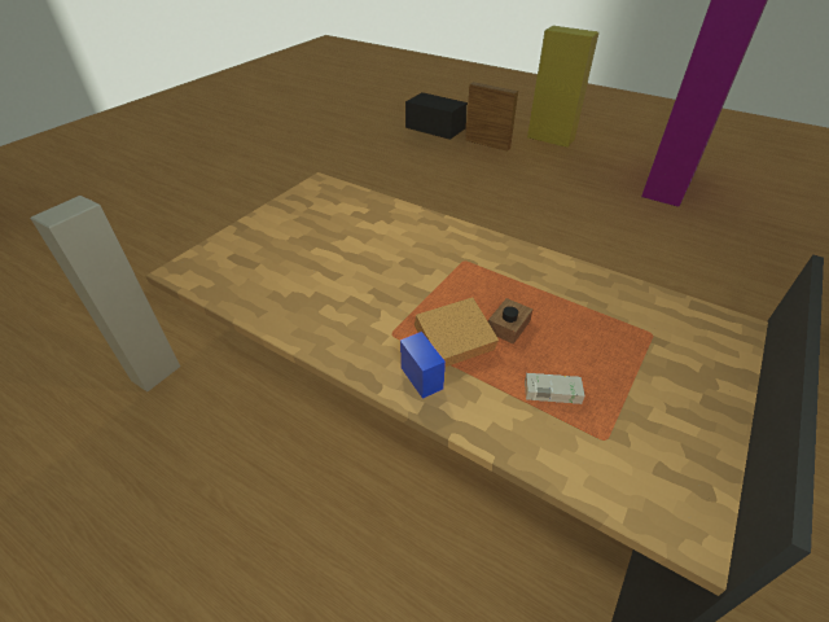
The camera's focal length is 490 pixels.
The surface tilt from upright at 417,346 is 90 deg.
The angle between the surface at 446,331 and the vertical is 77 deg.
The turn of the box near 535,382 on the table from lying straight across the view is 6 deg.
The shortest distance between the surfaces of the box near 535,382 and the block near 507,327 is 10.6 cm.
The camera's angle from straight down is 47 deg.
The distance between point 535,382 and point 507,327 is 15.3 cm.
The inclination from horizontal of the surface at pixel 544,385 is 1 deg.
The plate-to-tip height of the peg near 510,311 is 1.8 cm.
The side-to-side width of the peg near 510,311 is 3.4 cm.
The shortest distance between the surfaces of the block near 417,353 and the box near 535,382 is 16.7 cm.
